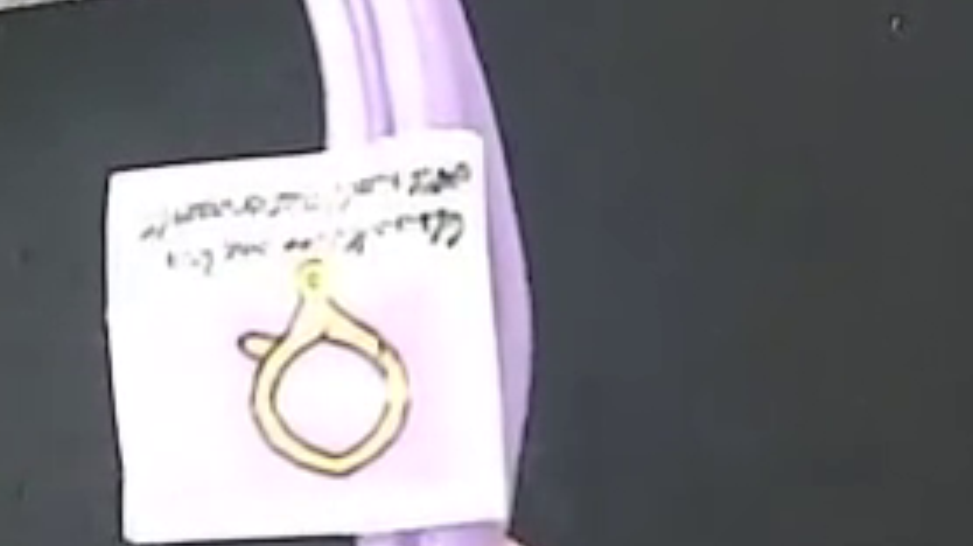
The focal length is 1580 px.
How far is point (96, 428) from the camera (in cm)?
37.2
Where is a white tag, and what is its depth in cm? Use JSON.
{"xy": [302, 302], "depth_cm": 13.1}
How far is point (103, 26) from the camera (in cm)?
42.3
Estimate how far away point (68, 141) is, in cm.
40.8
